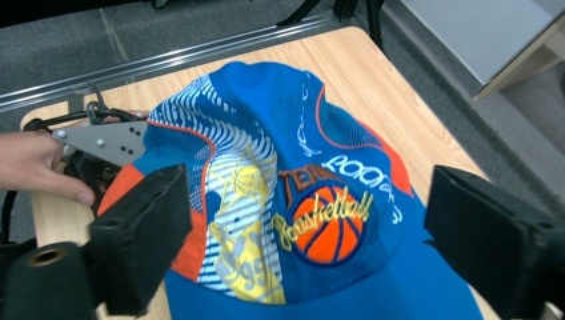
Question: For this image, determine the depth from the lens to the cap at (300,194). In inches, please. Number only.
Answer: 4.3

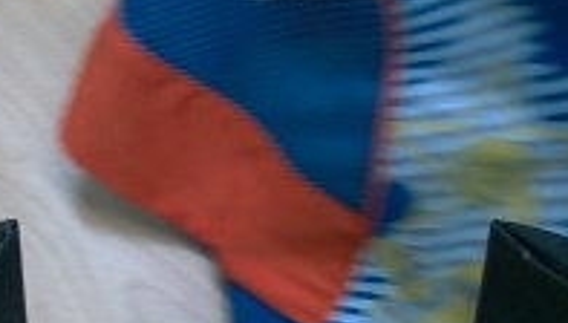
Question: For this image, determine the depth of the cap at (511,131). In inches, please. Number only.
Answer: 5.2

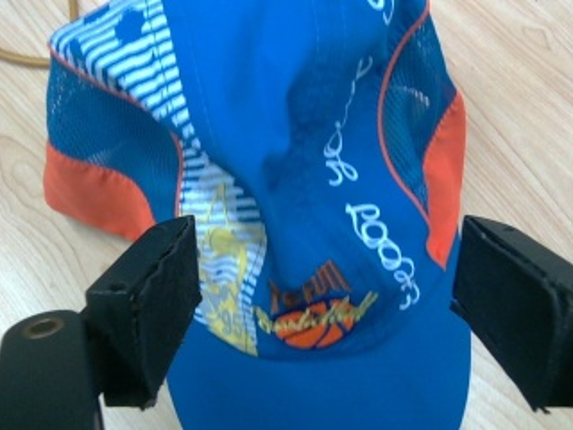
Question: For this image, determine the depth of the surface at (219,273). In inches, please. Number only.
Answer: 5.7

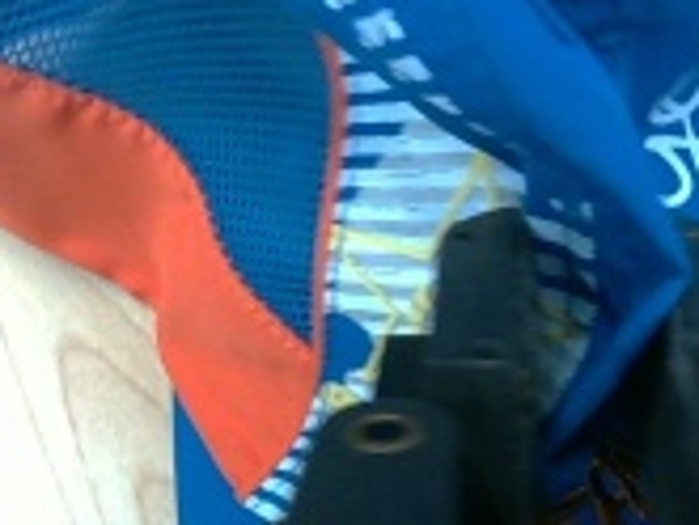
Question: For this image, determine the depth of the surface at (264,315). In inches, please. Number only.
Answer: 4.8

